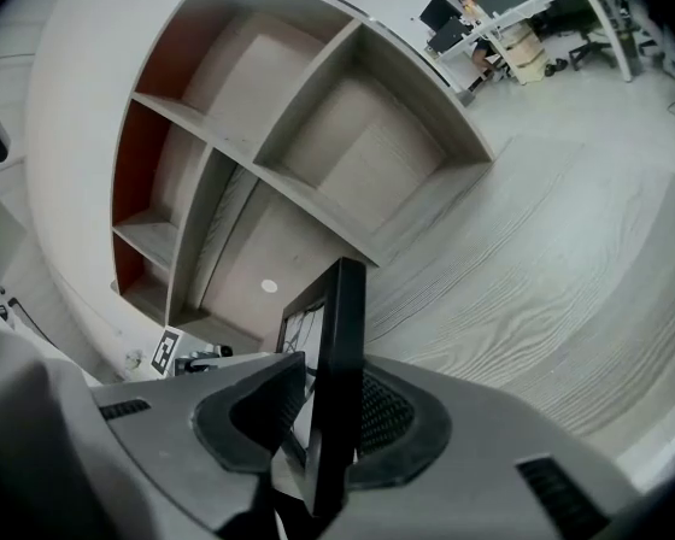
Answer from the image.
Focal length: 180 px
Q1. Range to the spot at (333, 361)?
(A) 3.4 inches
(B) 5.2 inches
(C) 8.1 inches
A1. (A)

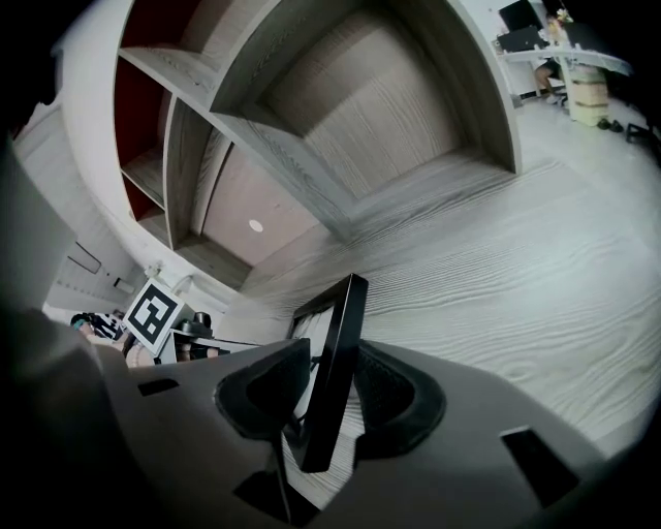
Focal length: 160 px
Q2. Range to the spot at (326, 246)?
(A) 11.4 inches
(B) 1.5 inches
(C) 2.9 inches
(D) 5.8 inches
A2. (A)

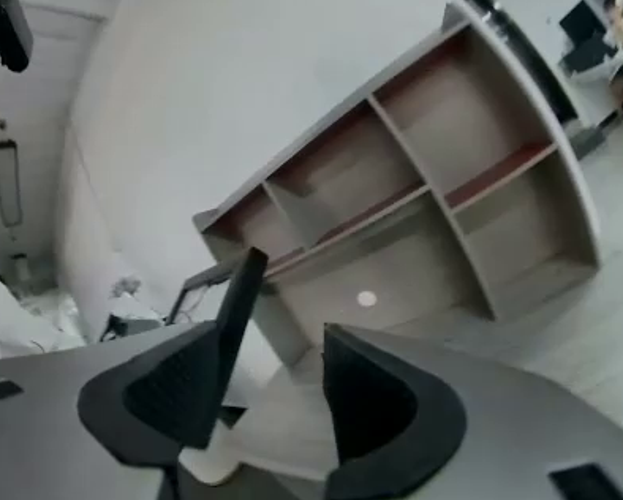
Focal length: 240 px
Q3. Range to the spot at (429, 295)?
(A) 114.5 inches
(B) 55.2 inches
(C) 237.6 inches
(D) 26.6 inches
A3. (D)

